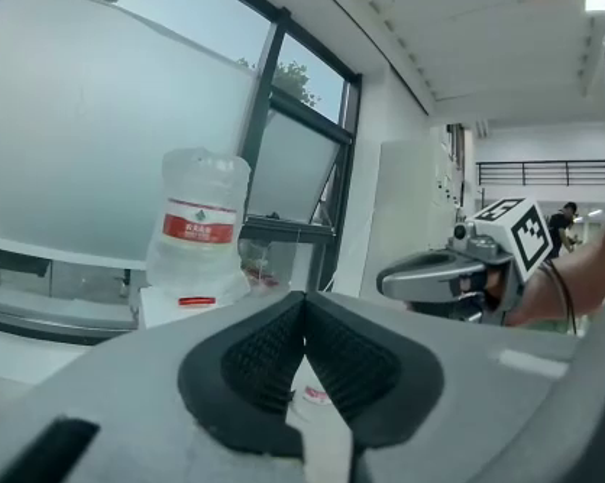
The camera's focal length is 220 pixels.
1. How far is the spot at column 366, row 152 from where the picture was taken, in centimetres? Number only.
162.3
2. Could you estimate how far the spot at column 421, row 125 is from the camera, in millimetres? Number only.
2146
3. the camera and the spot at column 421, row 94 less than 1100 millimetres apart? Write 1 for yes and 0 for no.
0
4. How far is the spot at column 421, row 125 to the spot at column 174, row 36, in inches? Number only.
102.1
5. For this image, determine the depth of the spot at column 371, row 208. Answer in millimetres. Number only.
1581
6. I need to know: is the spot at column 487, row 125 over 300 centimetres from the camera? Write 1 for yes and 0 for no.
1
